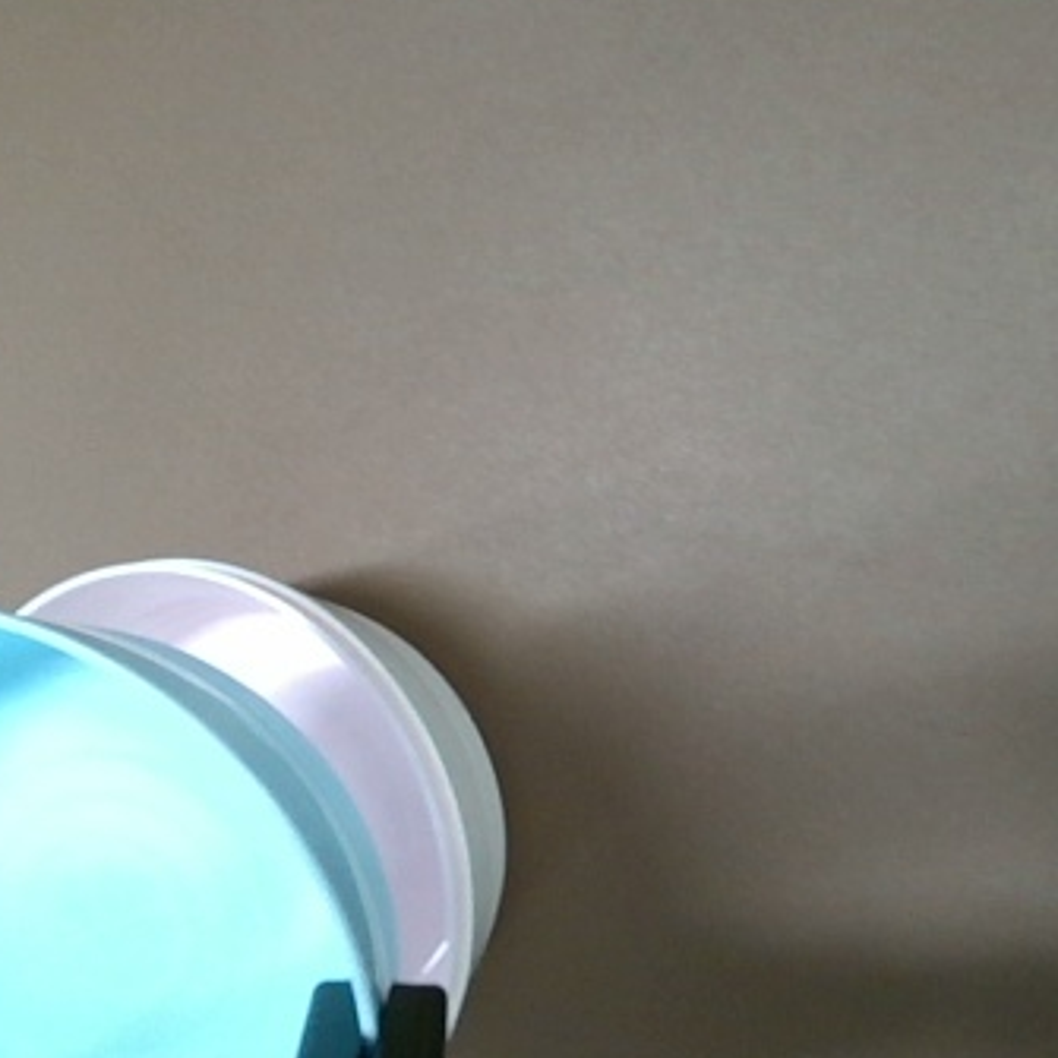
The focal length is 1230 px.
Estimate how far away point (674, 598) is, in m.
0.242
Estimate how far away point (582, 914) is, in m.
0.254
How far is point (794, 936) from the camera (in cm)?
23.6
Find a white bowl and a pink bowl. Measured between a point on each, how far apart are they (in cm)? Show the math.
White bowl: pixel (462, 787), depth ≈ 24.4 cm
Pink bowl: pixel (276, 630), depth ≈ 25.7 cm
Offset in the image plane ≈ 5.0 cm
Depth offset = 25.7 - 24.4 = 1.3 cm
Distance = √(offset in the image plane² + depth offset²) = √(5.0² + 1.3²) = 5.2 cm
